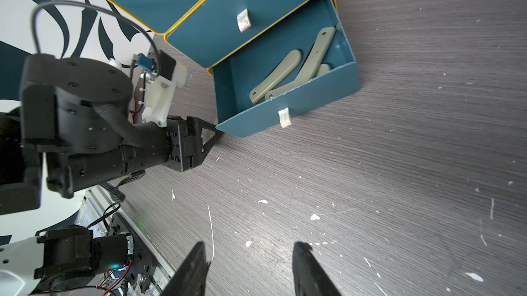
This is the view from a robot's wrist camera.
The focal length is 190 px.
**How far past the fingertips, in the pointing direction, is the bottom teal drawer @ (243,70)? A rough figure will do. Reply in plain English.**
Only counting the approach direction, the bottom teal drawer @ (243,70) is forward of the fingertip plane by 12 inches.

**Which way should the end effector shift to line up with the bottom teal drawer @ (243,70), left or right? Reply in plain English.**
From the hand's current position, the bottom teal drawer @ (243,70) is to the left.

